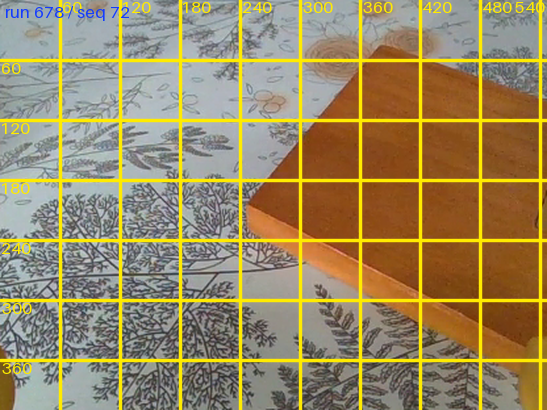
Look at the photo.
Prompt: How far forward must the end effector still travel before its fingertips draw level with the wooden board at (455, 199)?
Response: 101 mm more.

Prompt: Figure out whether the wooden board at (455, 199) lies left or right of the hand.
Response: Right, no doubt.

